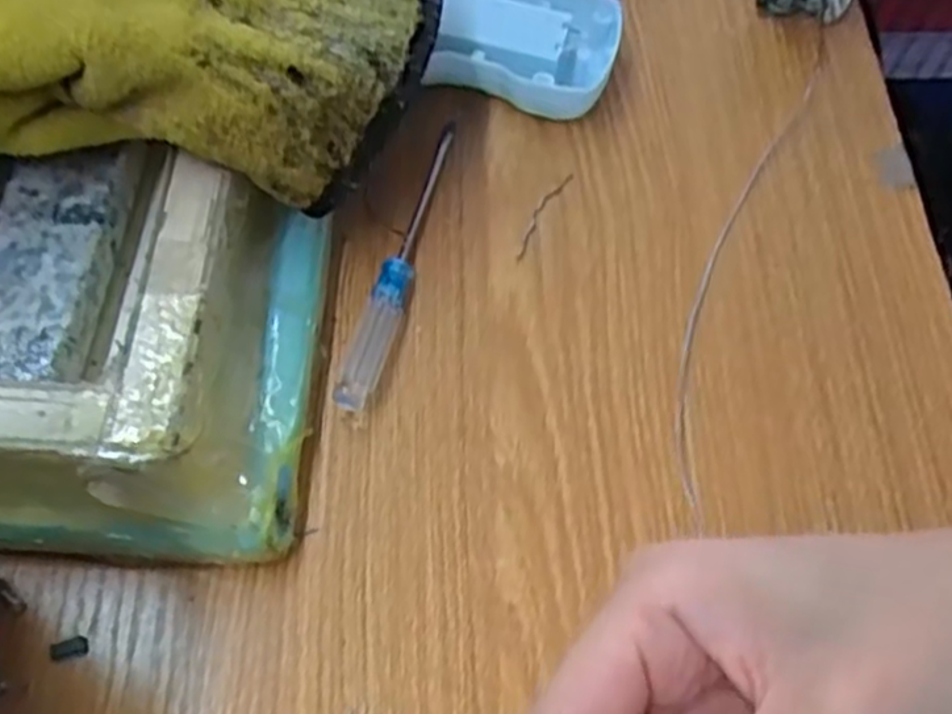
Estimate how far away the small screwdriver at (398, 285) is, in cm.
28.1
